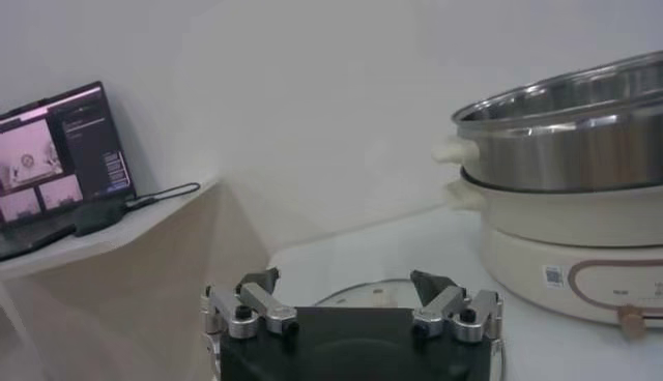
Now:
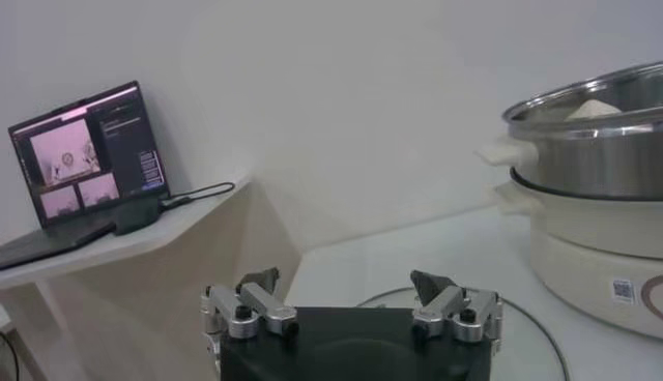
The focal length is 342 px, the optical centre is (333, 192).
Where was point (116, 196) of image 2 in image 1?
[80, 198]
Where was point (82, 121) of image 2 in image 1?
[42, 122]
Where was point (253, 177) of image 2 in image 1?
[221, 177]
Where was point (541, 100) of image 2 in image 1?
[488, 103]
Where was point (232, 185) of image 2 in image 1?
[198, 186]
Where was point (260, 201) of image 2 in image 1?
[229, 201]
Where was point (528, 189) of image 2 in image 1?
[474, 186]
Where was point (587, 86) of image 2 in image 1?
[528, 91]
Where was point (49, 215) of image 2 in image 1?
[7, 219]
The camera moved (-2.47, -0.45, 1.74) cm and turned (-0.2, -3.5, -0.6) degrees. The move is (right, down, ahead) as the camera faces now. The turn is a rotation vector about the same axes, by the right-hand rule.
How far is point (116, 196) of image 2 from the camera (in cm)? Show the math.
In image 1: (80, 198)
Lens distortion: small
Corrected for the turn = (80, 198) rotated by (0.2, 3.5, 0.6) degrees = (111, 194)
Disparity in x = 111 - 116 = -5 px, too small to triangulate
Depth by eye ≈ 73.8 cm
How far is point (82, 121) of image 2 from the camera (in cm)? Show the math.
In image 1: (42, 122)
Lens distortion: small
Corrected for the turn = (42, 122) rotated by (0.2, 3.5, 0.6) degrees = (77, 121)
Disparity in x = 77 - 82 = -5 px, too small to triangulate
Depth by eye ≈ 72.7 cm
